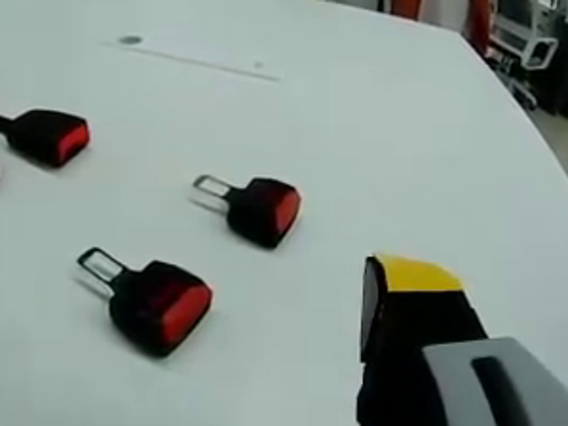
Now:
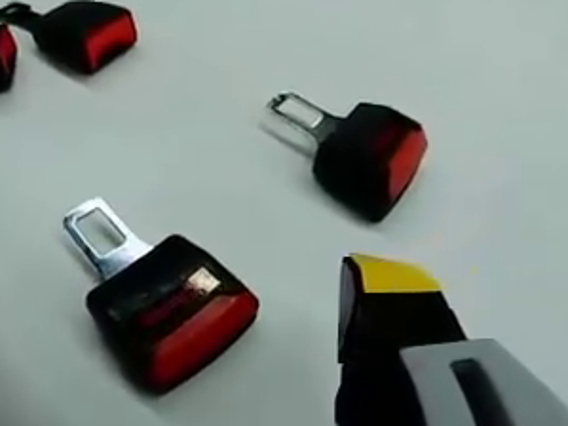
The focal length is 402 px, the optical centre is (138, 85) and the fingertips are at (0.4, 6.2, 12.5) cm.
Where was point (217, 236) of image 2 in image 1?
[175, 264]
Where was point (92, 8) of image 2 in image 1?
[55, 117]
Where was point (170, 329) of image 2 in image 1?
[166, 309]
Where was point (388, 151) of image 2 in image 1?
[274, 205]
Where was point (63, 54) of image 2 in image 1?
[34, 151]
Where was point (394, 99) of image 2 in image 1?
[278, 175]
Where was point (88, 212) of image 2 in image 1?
[92, 253]
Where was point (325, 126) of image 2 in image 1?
[232, 194]
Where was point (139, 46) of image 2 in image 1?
[91, 146]
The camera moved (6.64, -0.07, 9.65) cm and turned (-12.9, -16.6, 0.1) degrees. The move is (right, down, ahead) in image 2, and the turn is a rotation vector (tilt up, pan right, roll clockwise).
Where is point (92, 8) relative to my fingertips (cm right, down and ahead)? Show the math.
Same point in image 1: (55, 117)
Lens distortion: small
Without the rotation = (55, 117) rotated by (12.9, 16.6, -0.1) degrees = (173, 26)
Disparity in x = 173 - 92 = 81 px
Pixels from centre = 173 - 138 = 35 px
Depth = (focal length * move right - pixels from centre * move ahead) / disparity = (402 * 6.64 - 35 * 9.65) / 81 = (2669.28 - 337.75) / 81 = 2331.53 / 81 = 28.8 cm
Right of the camera = (x - centre x) * depth / focal length = (92 - 138) * 28.8 / 402 = -3.3 cm
Down from the camera = (y - centre y) * depth / focal length = (8 - 85) * 28.8 / 402 = -5.5 cm
From the fingertips = (right, down, depth) - fingertips = (-3.3, -5.5, 28.8) - (0.4, 6.2, 12.5) = (-3.7, -11.7, 16.3) cm
Between the fingers? no
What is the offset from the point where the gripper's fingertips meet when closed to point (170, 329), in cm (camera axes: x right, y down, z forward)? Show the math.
Same point in image 1: (166, 309)
Lens distortion: noticeable, but triangulation still works here
Without the rotation = (166, 309) rotated by (12.9, 16.6, -0.1) degrees = (281, 211)
Disparity in y = 211 - 329 = -118 px
Pixels from centre = 211 - 85 = 126 px
Depth = (focal length * move down - pixels from centre * move ahead) / disparity = (402 * (-0.07) - 126 * 9.65) / (-118) = (-28.14 - 1215.9) / (-118) = -1244.04 / (-118) = 10.5 cm
Right of the camera ≈ 1.0 cm
Down from the camera ≈ 7.3 cm
From the fingertips = (right, down, depth) - fingertips = (1.0, 7.3, 10.5) - (0.4, 6.2, 12.5) = (0.6, 1.1, -2.0) cm
Between the fingers? maybe
